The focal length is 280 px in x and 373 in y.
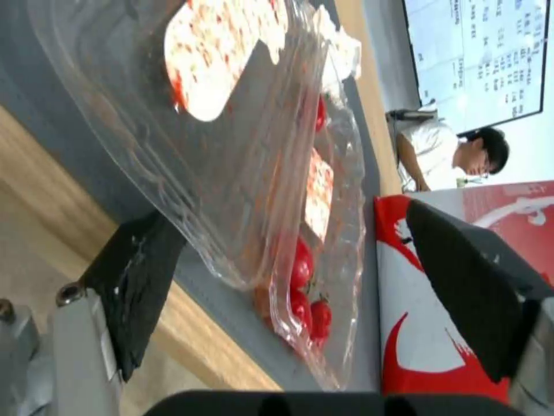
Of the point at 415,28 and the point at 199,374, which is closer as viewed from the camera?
the point at 199,374

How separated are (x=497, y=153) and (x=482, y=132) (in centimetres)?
16.8

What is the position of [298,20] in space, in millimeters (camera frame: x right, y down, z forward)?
(20, -128, 252)

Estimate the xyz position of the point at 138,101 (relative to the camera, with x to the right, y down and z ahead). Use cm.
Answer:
(-5.4, -3.1, 10.8)

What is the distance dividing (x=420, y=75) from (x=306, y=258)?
3.213m

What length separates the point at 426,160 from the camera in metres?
2.053

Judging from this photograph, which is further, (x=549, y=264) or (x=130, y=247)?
(x=549, y=264)

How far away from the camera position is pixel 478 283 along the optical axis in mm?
84

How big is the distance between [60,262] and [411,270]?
1.282 ft

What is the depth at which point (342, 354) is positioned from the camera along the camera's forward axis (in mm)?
183

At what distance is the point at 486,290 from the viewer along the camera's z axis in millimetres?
82

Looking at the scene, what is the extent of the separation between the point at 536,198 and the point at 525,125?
123.61 inches

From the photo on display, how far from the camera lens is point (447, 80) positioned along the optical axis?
9.187 ft

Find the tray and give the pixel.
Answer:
[249, 174]

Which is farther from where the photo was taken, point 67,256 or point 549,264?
point 549,264

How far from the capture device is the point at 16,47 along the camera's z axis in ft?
0.256

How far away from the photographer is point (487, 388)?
0.947ft

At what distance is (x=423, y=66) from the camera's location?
108.75 inches
